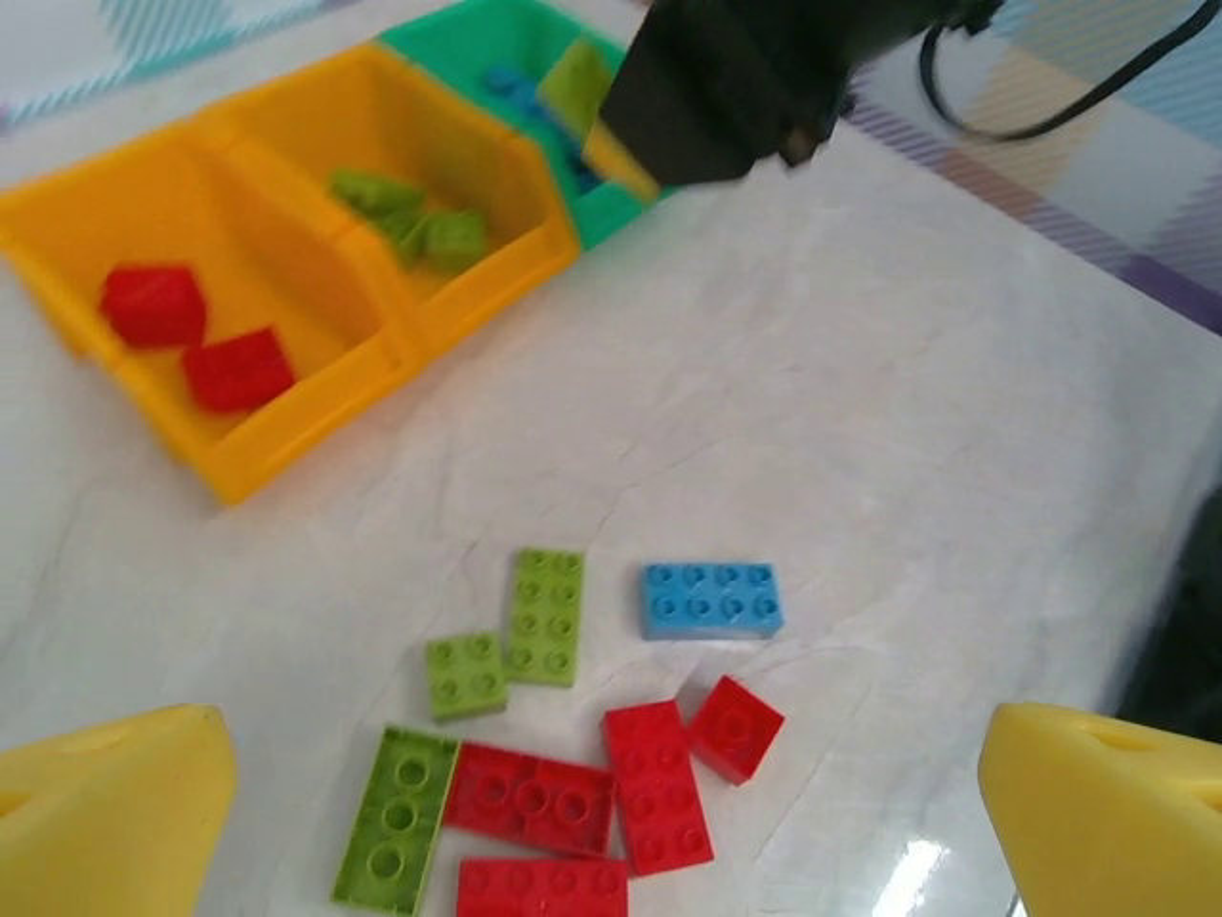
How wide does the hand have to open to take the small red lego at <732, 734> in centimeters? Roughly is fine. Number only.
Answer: 3
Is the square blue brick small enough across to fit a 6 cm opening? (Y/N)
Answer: Y
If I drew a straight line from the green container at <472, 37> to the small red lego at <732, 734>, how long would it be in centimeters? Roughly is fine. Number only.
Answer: 46
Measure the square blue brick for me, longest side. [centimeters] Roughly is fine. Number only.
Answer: 6
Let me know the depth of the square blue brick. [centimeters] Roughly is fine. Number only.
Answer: 34
